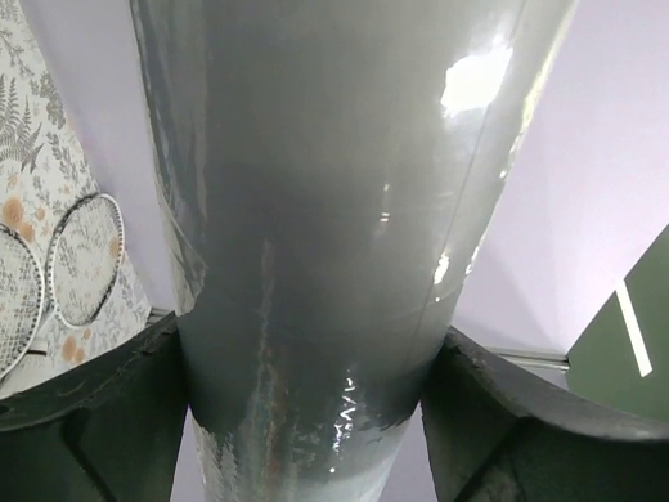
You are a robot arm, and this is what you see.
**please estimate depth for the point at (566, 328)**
1.088 m

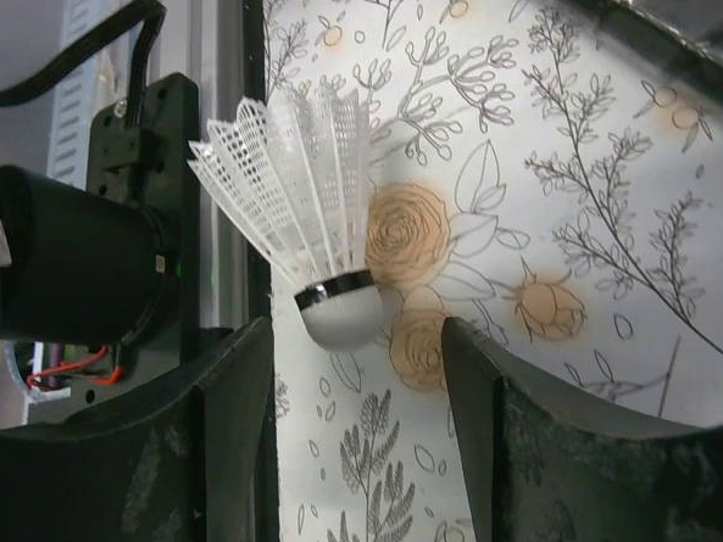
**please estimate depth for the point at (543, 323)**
0.142 m

